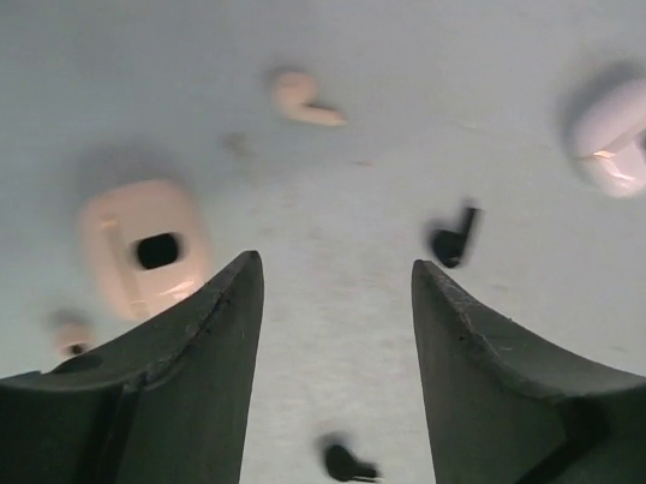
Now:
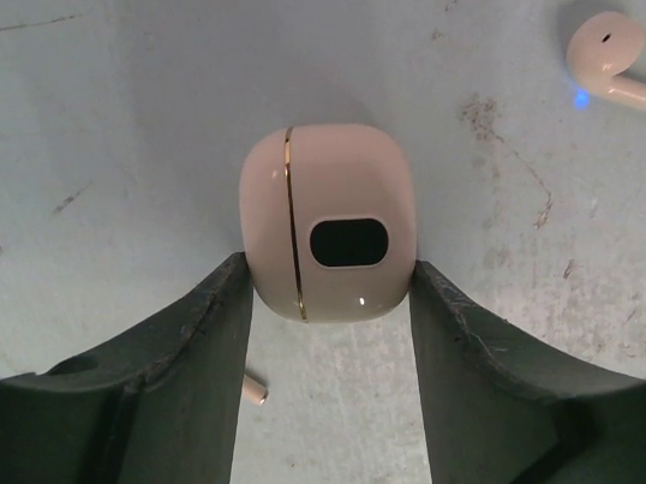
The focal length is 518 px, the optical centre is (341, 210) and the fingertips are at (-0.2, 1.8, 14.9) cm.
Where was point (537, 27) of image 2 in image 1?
[254, 86]
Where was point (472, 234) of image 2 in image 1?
[245, 220]
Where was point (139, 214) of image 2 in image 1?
[0, 252]
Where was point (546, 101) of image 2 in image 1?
[271, 128]
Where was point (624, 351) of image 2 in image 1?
[366, 283]
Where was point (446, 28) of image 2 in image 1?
[199, 93]
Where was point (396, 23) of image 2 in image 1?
[168, 94]
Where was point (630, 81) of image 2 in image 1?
[316, 109]
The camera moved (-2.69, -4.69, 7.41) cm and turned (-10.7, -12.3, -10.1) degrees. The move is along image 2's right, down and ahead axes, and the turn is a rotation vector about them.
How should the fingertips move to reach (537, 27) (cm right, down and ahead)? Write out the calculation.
In image 1: (254, 86)
Lens distortion: small
With the camera's turn undone = (254, 86) rotated by (10.7, 12.3, 10.1) degrees = (397, -25)
Parallax in x = 397 - 537 = -140 px
Pixels from centre = 397 - 341 = 56 px
Depth = (focal length * move right - pixels from centre * move ahead) / parallax = (518 * (-2.69) - 56 * 7.41) / (-140) = (-1393.42 - 414.96) / (-140) = -1808.38 / (-140) = 12.9 cm
Right of the camera = (x - centre x) * depth / focal length = (537 - 341) * 12.9 / 518 = 4.9 cm
Down from the camera = (y - centre y) * depth / focal length = (27 - 210) * 12.9 / 518 = -4.6 cm
Offset = (right, down, depth) - fingertips = (4.9, -4.6, 12.9) - (-0.2, 1.8, 14.9) = (5.1, -6.4, -2.0) cm
If I closed now, would that point be between the fingertips? no
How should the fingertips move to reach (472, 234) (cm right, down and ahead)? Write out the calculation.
In image 1: (245, 220)
Lens distortion: small
With the camera's turn undone = (245, 220) rotated by (10.7, 12.3, 10.1) degrees = (365, 116)
Parallax in y = 116 - 234 = -118 px
Pixels from centre = 116 - 210 = -94 px
Depth = (focal length * move down - pixels from centre * move ahead) / parallax = (518 * (-4.69) - (-94) * 7.41) / (-118) = (-2429.42 - (-696.54)) / (-118) = -1732.88 / (-118) = 14.7 cm
Right of the camera = (x - centre x) * depth / focal length = (472 - 341) * 14.7 / 518 = 3.7 cm
Down from the camera = (y - centre y) * depth / focal length = (234 - 210) * 14.7 / 518 = 0.7 cm
Offset = (right, down, depth) - fingertips = (3.7, 0.7, 14.7) - (-0.2, 1.8, 14.9) = (3.9, -1.1, -0.2) cm
If I closed now, would that point be between the fingertips? maybe
